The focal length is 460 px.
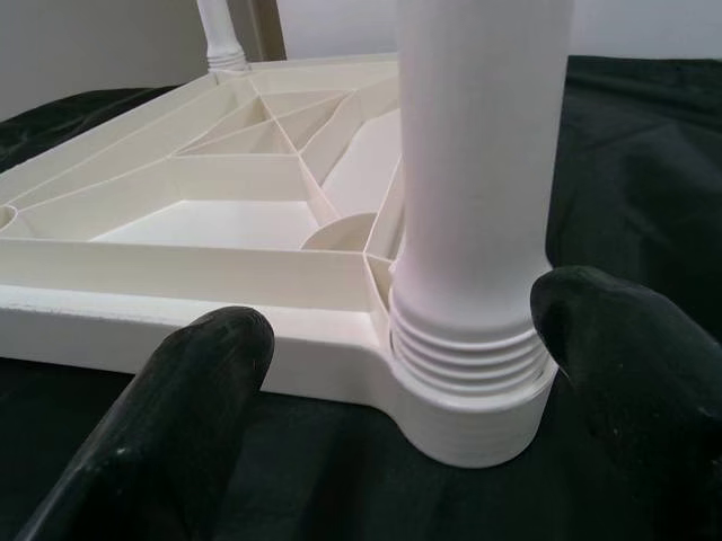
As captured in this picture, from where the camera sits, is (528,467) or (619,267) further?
(619,267)

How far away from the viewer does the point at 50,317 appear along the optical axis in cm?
16.5

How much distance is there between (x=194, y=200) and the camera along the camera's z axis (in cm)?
29.3

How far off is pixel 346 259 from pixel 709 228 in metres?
0.207

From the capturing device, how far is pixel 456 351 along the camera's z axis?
11.2 cm

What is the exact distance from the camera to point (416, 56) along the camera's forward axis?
8.8cm

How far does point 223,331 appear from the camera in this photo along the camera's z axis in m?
0.080

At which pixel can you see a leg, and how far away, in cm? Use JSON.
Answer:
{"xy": [481, 169], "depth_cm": 9.2}

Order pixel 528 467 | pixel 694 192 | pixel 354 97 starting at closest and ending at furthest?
1. pixel 528 467
2. pixel 694 192
3. pixel 354 97

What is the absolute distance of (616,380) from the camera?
69mm

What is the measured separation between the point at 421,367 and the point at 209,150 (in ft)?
0.839

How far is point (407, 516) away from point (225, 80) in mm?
457

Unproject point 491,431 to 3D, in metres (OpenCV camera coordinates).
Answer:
(0.035, 0.045, 0.122)

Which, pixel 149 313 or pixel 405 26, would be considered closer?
pixel 405 26

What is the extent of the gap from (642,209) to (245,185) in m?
0.232

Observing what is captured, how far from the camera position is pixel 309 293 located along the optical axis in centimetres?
15.2

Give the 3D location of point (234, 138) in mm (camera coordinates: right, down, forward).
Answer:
(-92, -92, 330)

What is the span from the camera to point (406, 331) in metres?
0.120
